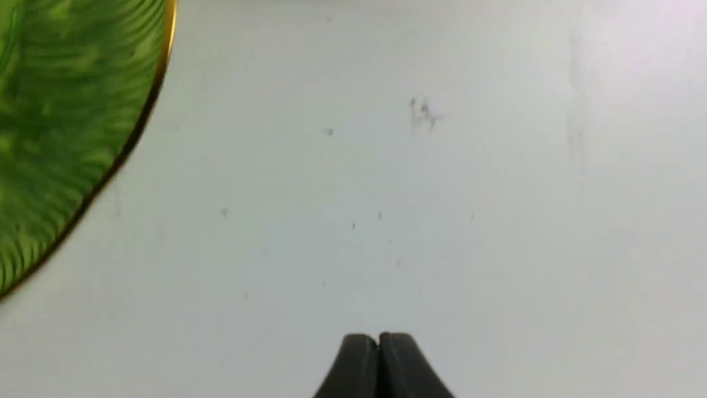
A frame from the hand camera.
From the viewpoint of this photo, the surface at x=281, y=380 is 24.6 centimetres away.
From the viewpoint of this photo, the surface at x=31, y=72 is 23.9 centimetres away.
From the viewpoint of this photo, the surface at x=671, y=267 is 25.9 centimetres away.
From the viewpoint of this photo, the surface at x=146, y=313 is 24.6 centimetres away.
From the viewpoint of this photo, the surface at x=366, y=59 is 25.5 centimetres away.
From the viewpoint of this photo, the surface at x=464, y=332 is 25.2 centimetres away.
The surface at x=341, y=140 is at a depth of 25.3 centimetres.
The surface at x=281, y=380 and the surface at x=341, y=140 sit about 10.3 centimetres from each other.
